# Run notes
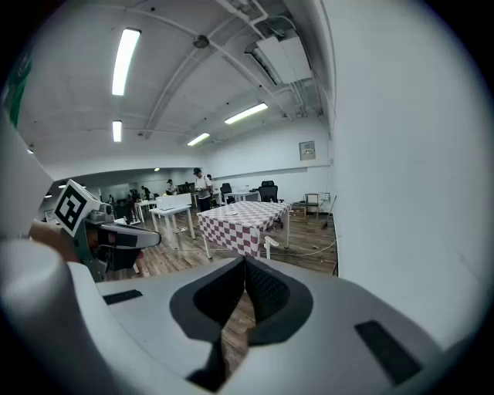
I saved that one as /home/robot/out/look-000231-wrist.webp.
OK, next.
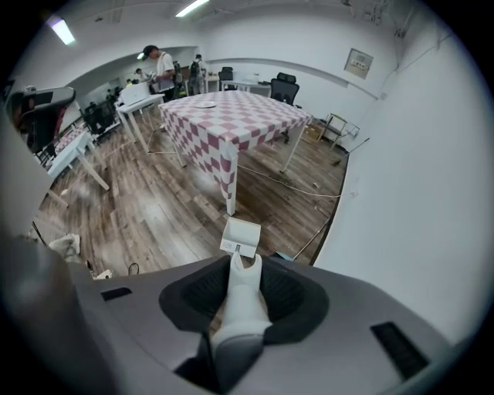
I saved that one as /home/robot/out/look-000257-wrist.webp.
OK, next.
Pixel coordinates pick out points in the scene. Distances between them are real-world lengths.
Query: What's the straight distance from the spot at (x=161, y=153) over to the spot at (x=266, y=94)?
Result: The segment joining the spot at (x=161, y=153) and the spot at (x=266, y=94) has a length of 9.8 feet.
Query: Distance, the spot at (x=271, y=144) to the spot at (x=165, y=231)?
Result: The spot at (x=271, y=144) and the spot at (x=165, y=231) are 6.2 feet apart.
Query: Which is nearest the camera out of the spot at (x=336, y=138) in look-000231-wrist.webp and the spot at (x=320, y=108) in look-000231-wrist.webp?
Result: Between the spot at (x=336, y=138) in look-000231-wrist.webp and the spot at (x=320, y=108) in look-000231-wrist.webp, the one that comes first in depth is the spot at (x=336, y=138) in look-000231-wrist.webp.
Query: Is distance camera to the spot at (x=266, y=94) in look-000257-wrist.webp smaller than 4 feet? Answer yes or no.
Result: no
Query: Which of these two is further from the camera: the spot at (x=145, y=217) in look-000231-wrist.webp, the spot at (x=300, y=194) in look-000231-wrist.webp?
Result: Given the spot at (x=145, y=217) in look-000231-wrist.webp and the spot at (x=300, y=194) in look-000231-wrist.webp, the farther one from the lens is the spot at (x=145, y=217) in look-000231-wrist.webp.
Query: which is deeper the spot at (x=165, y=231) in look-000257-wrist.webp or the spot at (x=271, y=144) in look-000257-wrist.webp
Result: When the spot at (x=165, y=231) in look-000257-wrist.webp and the spot at (x=271, y=144) in look-000257-wrist.webp are compared by camera distance, the farther is the spot at (x=271, y=144) in look-000257-wrist.webp.
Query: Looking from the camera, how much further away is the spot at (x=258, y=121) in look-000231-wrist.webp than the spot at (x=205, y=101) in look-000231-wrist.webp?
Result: The range offset of the spot at (x=258, y=121) in look-000231-wrist.webp beyond the spot at (x=205, y=101) in look-000231-wrist.webp is 3.1 feet.
